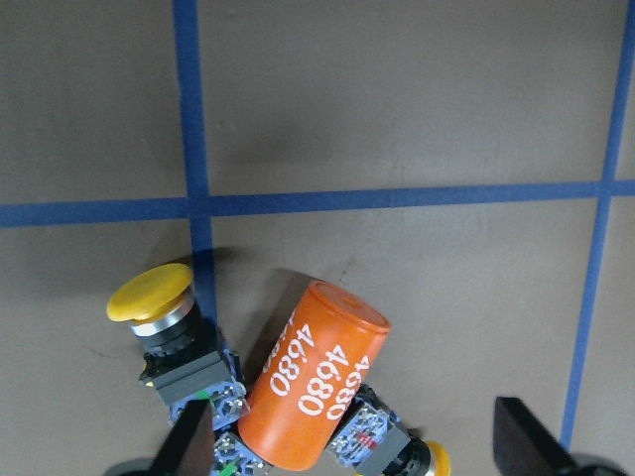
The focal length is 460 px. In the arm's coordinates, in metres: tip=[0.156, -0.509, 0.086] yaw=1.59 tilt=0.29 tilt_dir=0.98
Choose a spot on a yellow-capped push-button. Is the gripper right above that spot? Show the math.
Yellow-capped push-button: pixel (379, 441)
Spot straight below the gripper: (324, 345)
Error right in the image ≈ 0.033 m
Error up in the image ≈ -0.068 m
Image right, in the arm's axes = (cos(yaw), sin(yaw)) = (cos(1.59), sin(1.59)) = (-0.019, 1.000)
Image up, in the arm's axes = (-sin(yaw), cos(yaw)) = (-1.000, -0.019)
Move = error right · image right + error up · image up = 0.033 · (-0.019, 1.000) + (-0.068) · (-1.000, -0.019) = (0.067, 0.034) m
Target = tip + move = (0.156, -0.509) + (0.067, 0.034) = (0.223, -0.475) m
Length of the move = √(0.067² + 0.034²) = 0.075 m
Lined up (within 0.02 m)? 0.075 ≥ 0.02, so no
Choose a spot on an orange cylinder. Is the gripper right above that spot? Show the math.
Orange cylinder: pixel (317, 392)
Spot straight below the gripper: (324, 345)
Error right in the image ≈ -0.003 m
Error up in the image ≈ -0.022 m
Image right, in the arm's axes = (cos(yaw), sin(yaw)) = (cos(1.59), sin(1.59)) = (-0.019, 1.000)
Image up, in the arm's axes = (-sin(yaw), cos(yaw)) = (-1.000, -0.019)
Move = error right · image right + error up · image up = -0.003 · (-0.019, 1.000) + (-0.022) · (-1.000, -0.019) = (0.022, -0.003) m
Target = tip + move = (0.156, -0.509) + (0.022, -0.003) = (0.178, -0.512) m
Length of the move = √(0.022² + (-0.003)²) = 0.022 m
Lined up (within 0.02 m)? 0.022 ≥ 0.02, so no
